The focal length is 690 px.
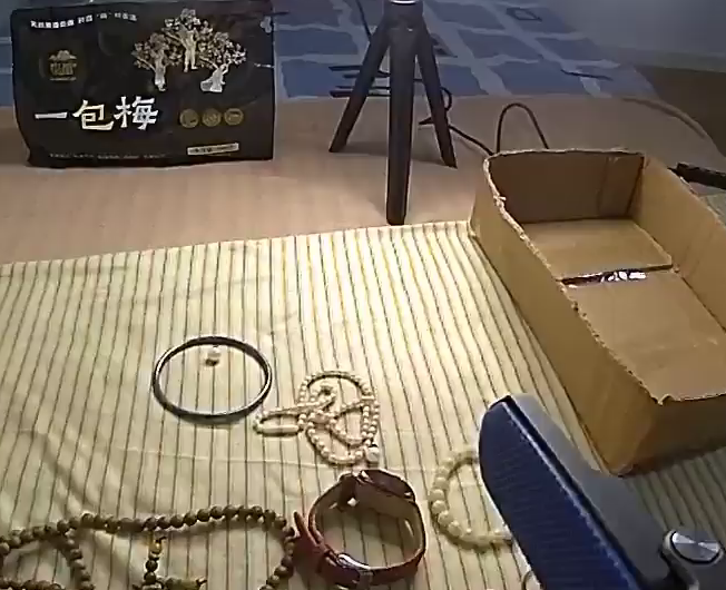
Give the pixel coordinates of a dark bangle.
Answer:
(211, 379)

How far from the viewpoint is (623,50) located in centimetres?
198.3

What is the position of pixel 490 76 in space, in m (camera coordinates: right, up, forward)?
(0.180, 0.283, 0.880)

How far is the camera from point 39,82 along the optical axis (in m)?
0.54

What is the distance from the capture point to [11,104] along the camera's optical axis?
0.74m

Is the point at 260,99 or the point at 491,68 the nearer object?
the point at 260,99

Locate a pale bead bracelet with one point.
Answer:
(459, 495)

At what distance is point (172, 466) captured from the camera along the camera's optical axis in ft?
1.14

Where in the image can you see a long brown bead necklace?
(80, 584)

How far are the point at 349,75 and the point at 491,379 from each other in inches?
21.51

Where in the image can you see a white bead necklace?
(331, 418)

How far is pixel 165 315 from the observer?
1.441 feet

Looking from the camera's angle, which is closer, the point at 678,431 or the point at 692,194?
the point at 678,431

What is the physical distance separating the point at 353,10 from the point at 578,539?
3.726 feet

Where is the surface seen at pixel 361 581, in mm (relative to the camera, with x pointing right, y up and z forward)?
(5, -132, 300)

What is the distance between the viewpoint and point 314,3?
1117 mm

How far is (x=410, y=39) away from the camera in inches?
20.77

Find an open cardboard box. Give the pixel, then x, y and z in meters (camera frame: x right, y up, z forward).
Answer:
(648,323), at (0.208, -0.025, 0.468)

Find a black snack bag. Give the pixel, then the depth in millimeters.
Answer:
[147,84], 560 millimeters

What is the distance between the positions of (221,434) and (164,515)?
0.209 feet

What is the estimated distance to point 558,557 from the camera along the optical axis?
0.09 metres

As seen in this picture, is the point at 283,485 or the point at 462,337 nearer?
the point at 283,485

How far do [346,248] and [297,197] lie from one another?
0.09 m
